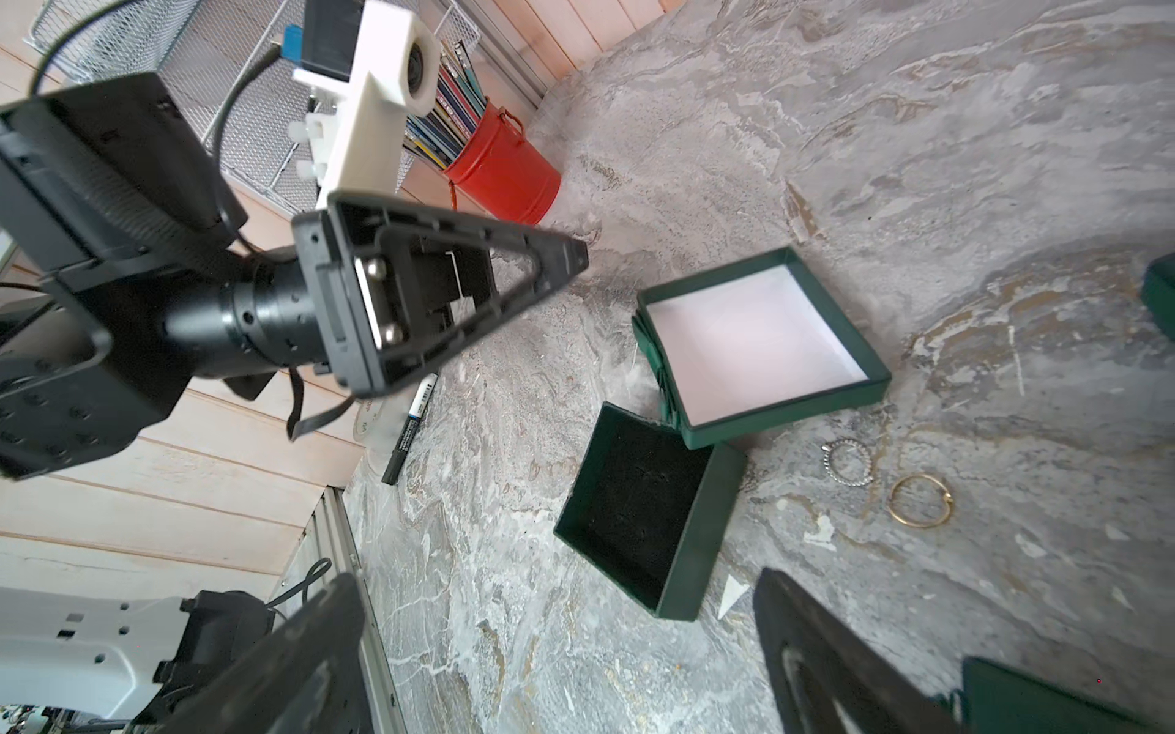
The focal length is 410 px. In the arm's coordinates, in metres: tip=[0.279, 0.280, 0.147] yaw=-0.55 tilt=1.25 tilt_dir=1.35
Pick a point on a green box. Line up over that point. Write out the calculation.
Green box: at (650, 503)
Spot straight below the gripper: (791, 642)
Offset right in the image ≈ -0.049 m
Offset up in the image ≈ 0.063 m
Image right, in the arm's axes = (cos(yaw), sin(yaw)) = (cos(-0.55), sin(-0.55)) = (0.853, -0.523)
Image up, in the arm's axes = (-sin(yaw), cos(yaw)) = (0.523, 0.853)
Move = offset right × image right + offset up × image up = -0.049 × (0.853, -0.523) + 0.063 × (0.523, 0.853) = (-0.009, 0.079) m
Target = tip + move = (0.279, 0.280) + (-0.009, 0.079) = (0.270, 0.359) m
Distance to move = √((-0.009)² + 0.079²) = 0.080 m
Already lined up (within 0.02 m)? 0.080 ≥ 0.02, so no
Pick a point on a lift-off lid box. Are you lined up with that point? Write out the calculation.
Lift-off lid box: at (760, 358)
Spot straight below the gripper: (791, 642)
Offset right in the image ≈ 0.032 m (as if seen from straight overhead; perspective puts the point's pixel left of the landing spot)
Offset up in the image ≈ 0.104 m
Image right, in the arm's axes = (cos(yaw), sin(yaw)) = (cos(-0.55), sin(-0.55)) = (0.853, -0.523)
Image up, in the arm's axes = (-sin(yaw), cos(yaw)) = (0.523, 0.853)
Move = offset right × image right + offset up × image up = 0.032 × (0.853, -0.523) + 0.104 × (0.523, 0.853) = (0.082, 0.072) m
Target = tip + move = (0.279, 0.280) + (0.082, 0.072) = (0.361, 0.352) m
Distance to move = √(0.082² + 0.072²) = 0.109 m
Lined up (within 0.02 m)? 0.109 ≥ 0.02, so no
